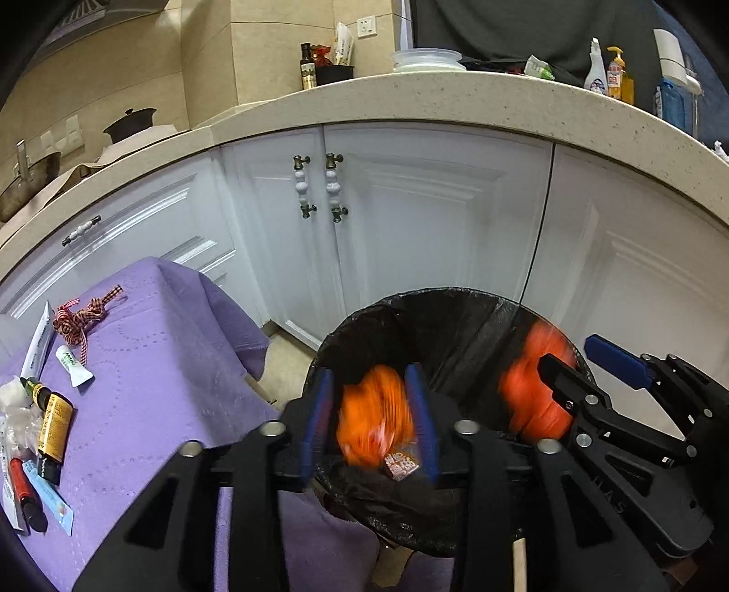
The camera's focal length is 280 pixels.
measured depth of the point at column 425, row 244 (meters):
0.395
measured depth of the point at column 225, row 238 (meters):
0.720
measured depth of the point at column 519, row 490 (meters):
0.063
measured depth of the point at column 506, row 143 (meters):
0.242
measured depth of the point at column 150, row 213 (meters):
0.498
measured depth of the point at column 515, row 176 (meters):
0.260
